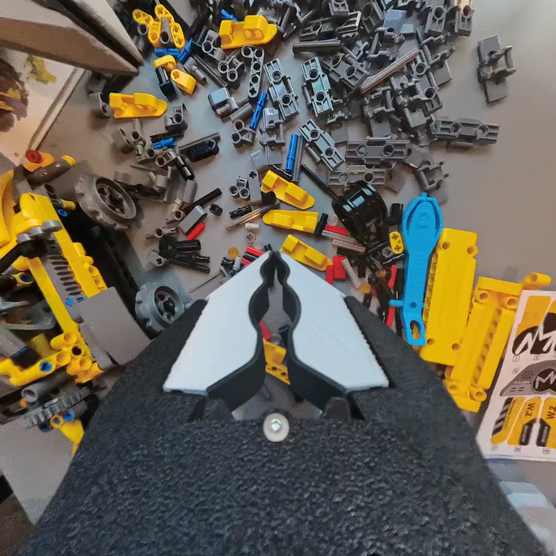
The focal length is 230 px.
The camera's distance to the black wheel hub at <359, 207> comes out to 140 mm.
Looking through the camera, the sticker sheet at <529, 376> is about 159 mm away.
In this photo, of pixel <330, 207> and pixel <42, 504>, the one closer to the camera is pixel <330, 207>.
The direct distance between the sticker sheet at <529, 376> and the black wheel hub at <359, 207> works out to 165 mm.
